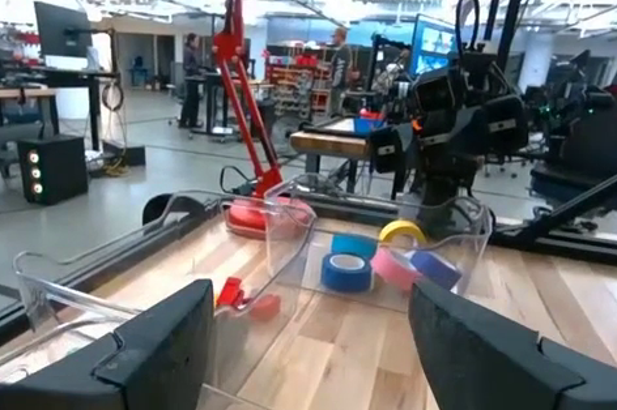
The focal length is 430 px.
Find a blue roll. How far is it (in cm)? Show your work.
Position in the image: (345, 270)
Edge pixels: (322, 272), (371, 272)
Size in the image = 371 − 322 = 49 px
Actual size ≈ 5.8 cm
Distance from the camera = focal length × actual size / size in the image = 430 × 5.8 / 49 = 50.9 cm
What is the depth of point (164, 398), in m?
0.068
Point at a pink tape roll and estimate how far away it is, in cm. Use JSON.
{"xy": [391, 264], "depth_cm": 50.3}
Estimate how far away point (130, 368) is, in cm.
6.2
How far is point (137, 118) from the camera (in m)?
4.506
